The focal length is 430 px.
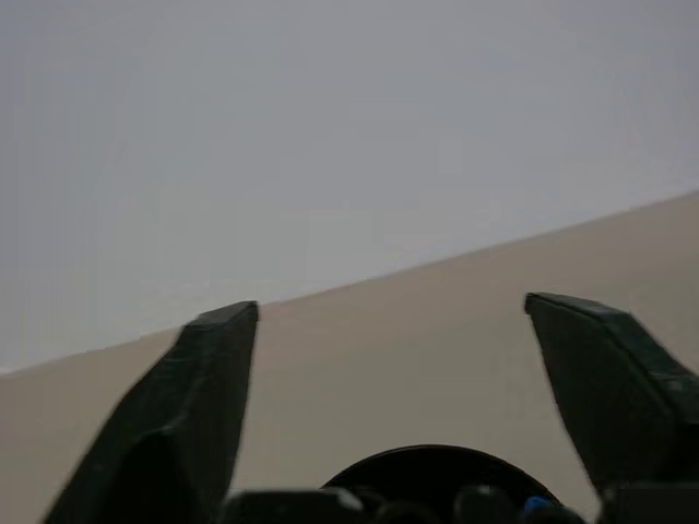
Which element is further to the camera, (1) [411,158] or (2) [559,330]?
(1) [411,158]

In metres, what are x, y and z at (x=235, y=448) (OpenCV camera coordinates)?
(-0.021, 0.034, 0.080)

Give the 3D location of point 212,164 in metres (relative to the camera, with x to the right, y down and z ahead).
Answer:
(-0.161, -0.118, 0.506)

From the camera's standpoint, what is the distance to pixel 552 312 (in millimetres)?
93

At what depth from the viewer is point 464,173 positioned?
0.565 m

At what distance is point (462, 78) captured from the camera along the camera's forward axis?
1.722 feet

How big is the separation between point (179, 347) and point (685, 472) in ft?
0.255

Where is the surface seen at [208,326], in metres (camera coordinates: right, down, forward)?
(-0.025, 0.011, 0.078)

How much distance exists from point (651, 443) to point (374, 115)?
1.651 ft

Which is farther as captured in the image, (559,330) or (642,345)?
(559,330)

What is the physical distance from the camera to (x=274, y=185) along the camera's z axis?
0.527 metres

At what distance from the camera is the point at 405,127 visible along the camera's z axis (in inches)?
20.97

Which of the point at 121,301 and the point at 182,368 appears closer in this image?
the point at 182,368

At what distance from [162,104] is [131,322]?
27.5 cm

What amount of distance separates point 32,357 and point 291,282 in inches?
13.59

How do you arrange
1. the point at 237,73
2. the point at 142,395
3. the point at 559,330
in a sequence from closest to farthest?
the point at 142,395
the point at 559,330
the point at 237,73

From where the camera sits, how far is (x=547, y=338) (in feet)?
0.313

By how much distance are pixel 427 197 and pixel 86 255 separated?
429 millimetres

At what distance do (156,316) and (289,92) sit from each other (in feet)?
1.074

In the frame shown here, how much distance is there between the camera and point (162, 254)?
0.530 meters

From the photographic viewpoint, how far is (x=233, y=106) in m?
0.490

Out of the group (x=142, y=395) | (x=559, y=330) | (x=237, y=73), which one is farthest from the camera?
(x=237, y=73)

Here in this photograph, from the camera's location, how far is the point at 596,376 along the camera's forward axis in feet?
0.247
